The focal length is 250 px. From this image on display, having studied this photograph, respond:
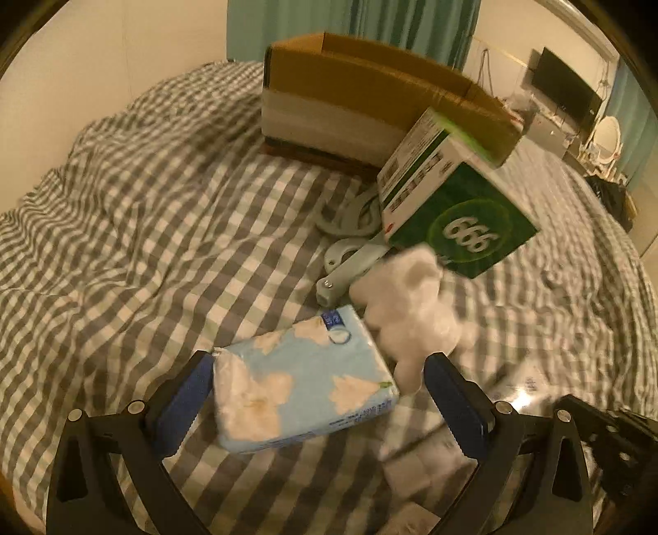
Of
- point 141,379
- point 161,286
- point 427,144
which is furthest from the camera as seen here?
point 161,286

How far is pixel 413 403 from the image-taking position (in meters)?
0.11

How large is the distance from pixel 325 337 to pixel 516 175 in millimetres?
387

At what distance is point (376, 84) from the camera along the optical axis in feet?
0.45

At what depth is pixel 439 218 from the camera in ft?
0.43

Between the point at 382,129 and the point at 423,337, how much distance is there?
0.506 ft

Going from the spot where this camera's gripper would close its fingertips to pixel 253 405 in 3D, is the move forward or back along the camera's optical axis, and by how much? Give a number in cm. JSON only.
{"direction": "back", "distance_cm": 4.0}

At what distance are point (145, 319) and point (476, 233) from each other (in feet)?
0.69

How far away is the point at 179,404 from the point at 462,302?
6.40 inches

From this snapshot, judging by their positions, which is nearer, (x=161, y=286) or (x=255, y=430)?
(x=255, y=430)

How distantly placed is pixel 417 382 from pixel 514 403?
6.8cm

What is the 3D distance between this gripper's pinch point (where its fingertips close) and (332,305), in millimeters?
23

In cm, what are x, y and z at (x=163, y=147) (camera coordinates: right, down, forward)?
(-16.2, -13.7, 20.0)

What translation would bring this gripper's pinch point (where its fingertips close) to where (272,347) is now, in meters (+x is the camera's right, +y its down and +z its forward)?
(-0.021, -0.005, -0.024)

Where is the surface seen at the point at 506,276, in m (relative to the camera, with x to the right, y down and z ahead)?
(0.157, -0.002, 0.170)

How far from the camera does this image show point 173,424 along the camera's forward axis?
0.07 m

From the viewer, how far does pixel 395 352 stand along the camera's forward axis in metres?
0.11

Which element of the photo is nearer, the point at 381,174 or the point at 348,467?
the point at 348,467

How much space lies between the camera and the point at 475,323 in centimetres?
13.5

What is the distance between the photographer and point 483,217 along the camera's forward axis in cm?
12.4

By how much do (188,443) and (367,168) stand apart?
0.23m

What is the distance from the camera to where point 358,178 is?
0.21 meters

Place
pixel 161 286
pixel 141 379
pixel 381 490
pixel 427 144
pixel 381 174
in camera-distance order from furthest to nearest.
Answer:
pixel 381 174 > pixel 161 286 > pixel 427 144 > pixel 141 379 > pixel 381 490

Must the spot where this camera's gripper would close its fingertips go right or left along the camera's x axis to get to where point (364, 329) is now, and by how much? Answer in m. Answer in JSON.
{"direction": "right", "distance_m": 0.020}

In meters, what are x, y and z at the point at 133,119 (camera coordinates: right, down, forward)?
(-0.270, -0.231, 0.236)

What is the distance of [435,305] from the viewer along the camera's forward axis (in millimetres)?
109

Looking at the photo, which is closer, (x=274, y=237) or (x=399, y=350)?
(x=399, y=350)
